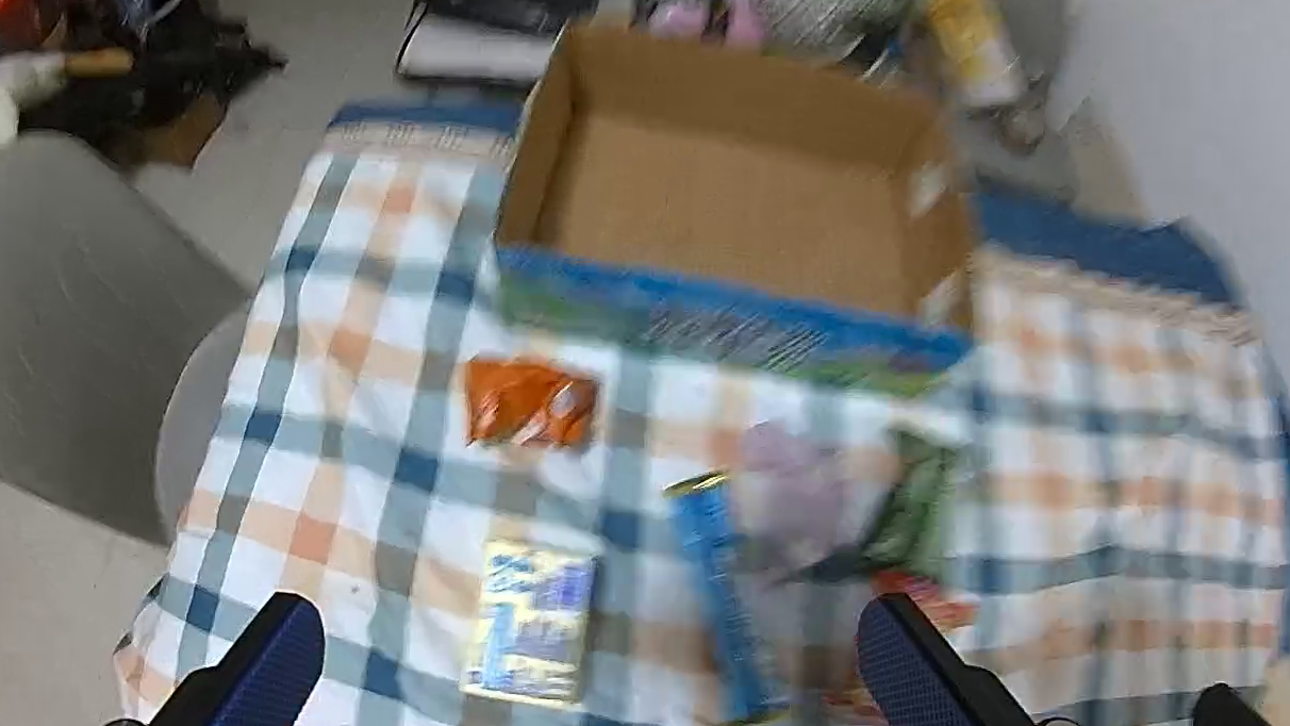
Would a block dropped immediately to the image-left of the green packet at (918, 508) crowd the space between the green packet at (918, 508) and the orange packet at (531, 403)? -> Yes.
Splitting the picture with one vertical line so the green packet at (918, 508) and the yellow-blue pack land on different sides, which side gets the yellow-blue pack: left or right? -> Left.
